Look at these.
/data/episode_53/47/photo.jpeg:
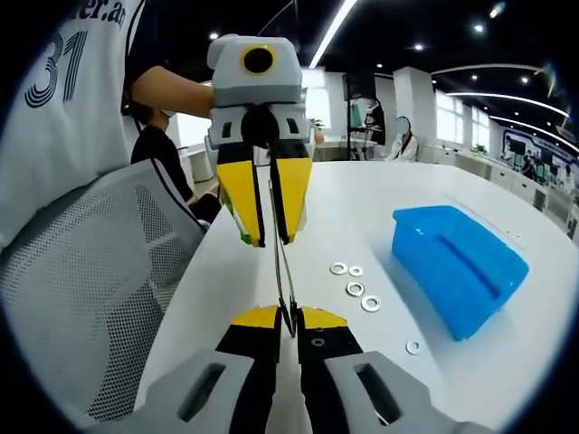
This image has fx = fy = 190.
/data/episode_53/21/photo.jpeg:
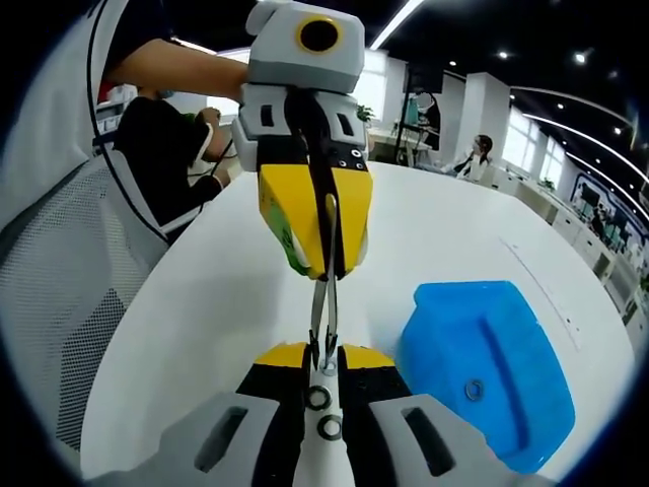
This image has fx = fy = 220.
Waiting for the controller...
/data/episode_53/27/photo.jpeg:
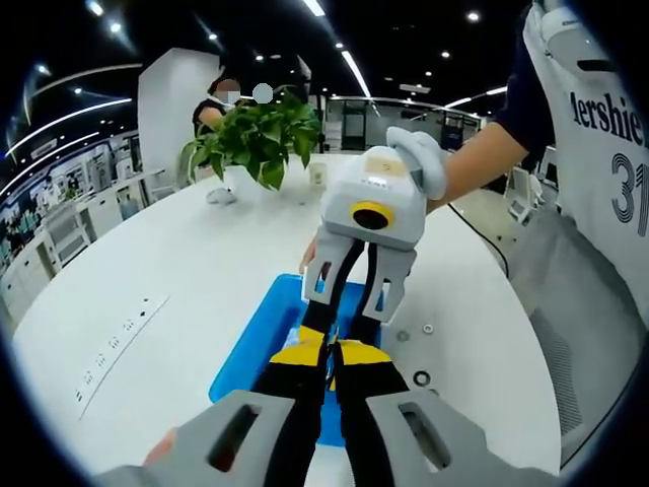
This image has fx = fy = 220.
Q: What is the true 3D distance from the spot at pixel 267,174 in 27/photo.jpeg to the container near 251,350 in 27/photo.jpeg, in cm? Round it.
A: 43 centimeters
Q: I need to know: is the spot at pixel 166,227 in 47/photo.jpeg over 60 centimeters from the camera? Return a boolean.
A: false
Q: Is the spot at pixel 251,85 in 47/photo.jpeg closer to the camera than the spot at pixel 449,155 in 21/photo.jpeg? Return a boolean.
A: true
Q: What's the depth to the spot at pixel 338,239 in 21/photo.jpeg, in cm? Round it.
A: 8 centimeters
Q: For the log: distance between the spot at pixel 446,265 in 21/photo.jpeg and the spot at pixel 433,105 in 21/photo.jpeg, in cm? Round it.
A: 246 centimeters
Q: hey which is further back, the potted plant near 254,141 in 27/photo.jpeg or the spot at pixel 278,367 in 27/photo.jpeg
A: the potted plant near 254,141 in 27/photo.jpeg
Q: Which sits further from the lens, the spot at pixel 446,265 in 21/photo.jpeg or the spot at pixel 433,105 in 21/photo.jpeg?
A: the spot at pixel 433,105 in 21/photo.jpeg
